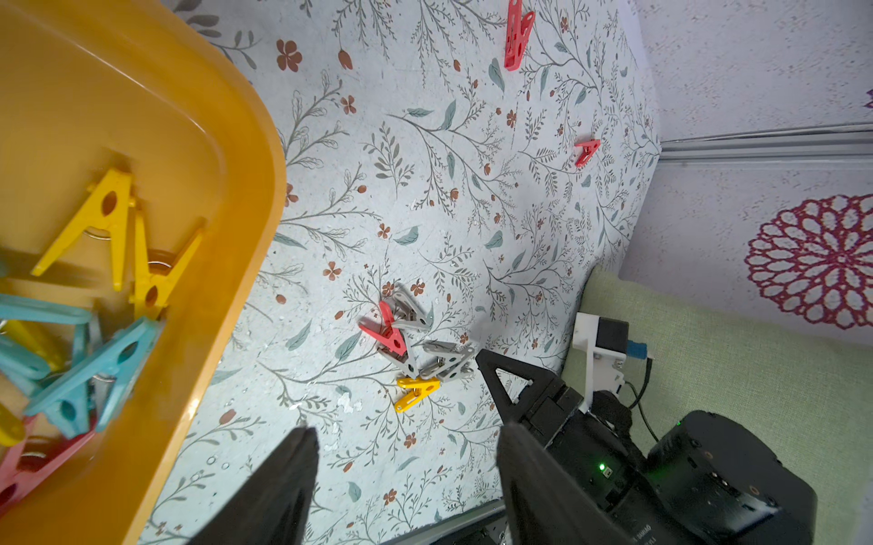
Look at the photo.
To land the fingertips on the storage box at pixel column 226, row 265, translate the gripper 96 millimetres left, 20 millimetres up and 78 millimetres forward.
